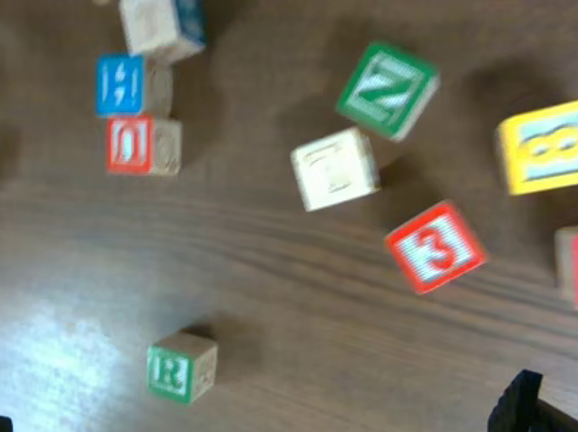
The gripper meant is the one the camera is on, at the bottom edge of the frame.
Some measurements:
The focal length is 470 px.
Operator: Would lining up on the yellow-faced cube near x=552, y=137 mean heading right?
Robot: yes
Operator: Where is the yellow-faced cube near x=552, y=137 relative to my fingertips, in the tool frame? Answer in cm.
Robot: right: 12.2 centimeters, up: 4.0 centimeters, forward: 10.6 centimeters
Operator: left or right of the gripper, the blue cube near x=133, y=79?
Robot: left
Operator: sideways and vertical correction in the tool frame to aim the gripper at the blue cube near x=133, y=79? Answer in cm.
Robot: left: 5.1 centimeters, up: 5.4 centimeters
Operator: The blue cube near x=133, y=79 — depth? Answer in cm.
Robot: roughly 24.8 centimeters
